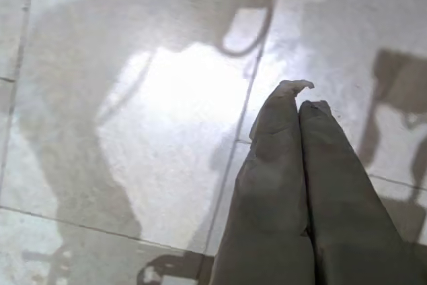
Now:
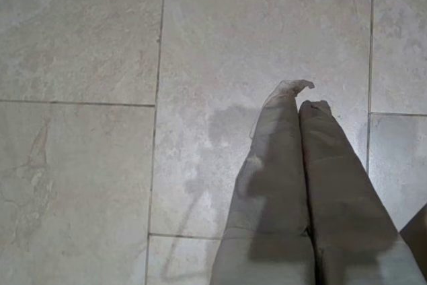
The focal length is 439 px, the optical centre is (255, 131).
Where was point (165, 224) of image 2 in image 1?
[16, 199]
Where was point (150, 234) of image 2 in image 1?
[0, 206]
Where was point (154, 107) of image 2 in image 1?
[14, 83]
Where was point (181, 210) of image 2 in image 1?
[33, 190]
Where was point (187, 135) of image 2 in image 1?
[48, 120]
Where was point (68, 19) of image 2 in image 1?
out of view
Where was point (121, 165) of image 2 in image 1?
out of view
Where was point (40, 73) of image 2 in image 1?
out of view
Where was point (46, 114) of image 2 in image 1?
out of view
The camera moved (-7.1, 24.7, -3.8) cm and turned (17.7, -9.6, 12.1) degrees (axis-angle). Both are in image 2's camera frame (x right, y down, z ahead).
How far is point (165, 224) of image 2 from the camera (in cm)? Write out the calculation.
Match in image 1: (16, 199)
Lens distortion: small
Without the rotation = (16, 199) rotated by (-17.7, 9.6, -12.1) degrees = (117, 383)
Parallax in y = 383 - 224 = 159 px
Pixels from centre = 383 - 131 = 252 px
Depth = (focal length × move down - pixels from centre × move ahead) / parallax = (439 × 24.7 - 252 × (-3.8)) / 159 = (10843.3 - (-957.6)) / 159 = 11800.9 / 159 = 74.2 cm
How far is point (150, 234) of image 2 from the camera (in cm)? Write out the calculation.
Match in image 1: (0, 206)
Lens distortion: small
Without the rotation = (0, 206) rotated by (-17.7, 9.6, -12.1) degrees = (102, 394)
Parallax in y = 394 - 234 = 160 px
Pixels from centre = 394 - 131 = 263 px
Depth = (focal length × move down - pixels from centre × move ahead) / parallax = (439 × 24.7 - 263 × (-3.8)) / 160 = (10843.3 - (-999.4)) / 160 = 11842.7 / 160 = 74.0 cm
